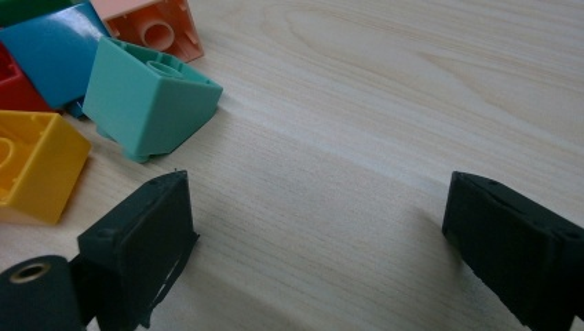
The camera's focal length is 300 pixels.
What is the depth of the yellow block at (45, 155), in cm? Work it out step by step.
True size ≈ 3.5 cm
Endpoints: (45, 113), (45, 222)
Apparent size = 222 - 113 = 109 px
Depth = focal length × true size / apparent size = 300 × 3.5 / 109 = 9.6 cm
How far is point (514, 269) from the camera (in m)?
0.064
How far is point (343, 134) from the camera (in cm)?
12.0
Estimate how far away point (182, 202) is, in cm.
7.9
